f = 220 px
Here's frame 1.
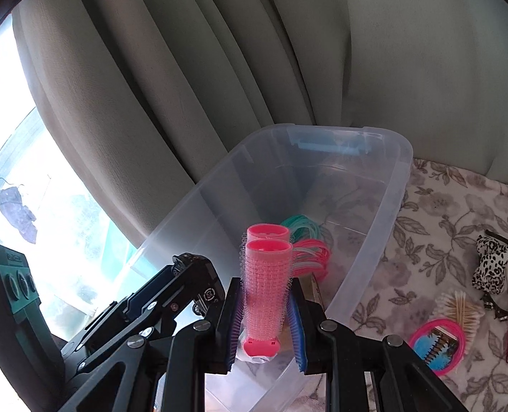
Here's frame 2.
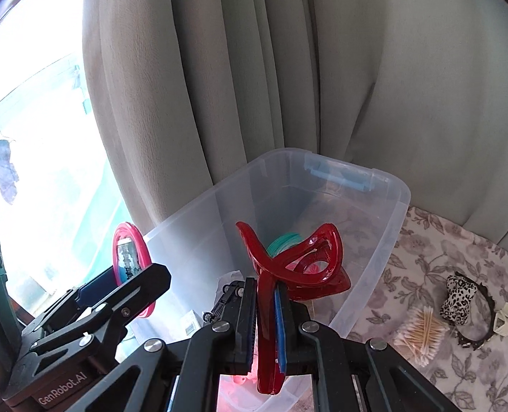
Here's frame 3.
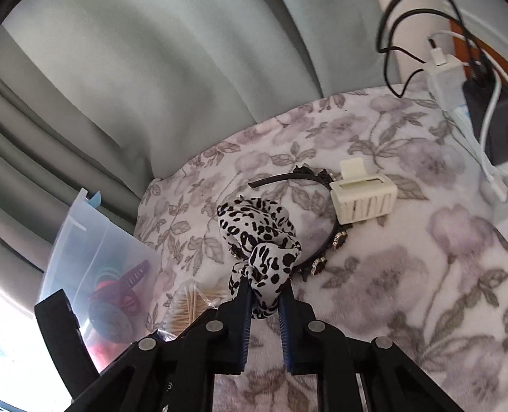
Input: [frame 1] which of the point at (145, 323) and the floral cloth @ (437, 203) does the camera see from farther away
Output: The floral cloth @ (437, 203) is deeper.
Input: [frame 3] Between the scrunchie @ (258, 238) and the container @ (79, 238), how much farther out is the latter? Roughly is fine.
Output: Just about 0.09 m.
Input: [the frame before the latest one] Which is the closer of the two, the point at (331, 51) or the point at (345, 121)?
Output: It looks like the point at (331, 51) is nearer.
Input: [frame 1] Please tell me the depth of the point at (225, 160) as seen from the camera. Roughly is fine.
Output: Maybe 0.27 m.
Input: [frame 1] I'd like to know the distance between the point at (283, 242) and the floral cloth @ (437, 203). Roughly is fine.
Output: Best guess: 0.33 m.
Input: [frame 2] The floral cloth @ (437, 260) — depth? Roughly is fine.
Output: The depth is 0.28 m.
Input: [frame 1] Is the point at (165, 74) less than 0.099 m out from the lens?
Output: No.
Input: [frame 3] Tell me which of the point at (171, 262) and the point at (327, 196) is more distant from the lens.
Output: My answer is the point at (171, 262).
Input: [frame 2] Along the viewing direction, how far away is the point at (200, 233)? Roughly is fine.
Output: It's roughly 0.26 m from the lens.
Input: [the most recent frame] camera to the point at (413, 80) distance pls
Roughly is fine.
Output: Looks like 0.23 m.
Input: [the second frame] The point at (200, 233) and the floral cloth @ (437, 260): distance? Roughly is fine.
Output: My estimate is 0.40 m.
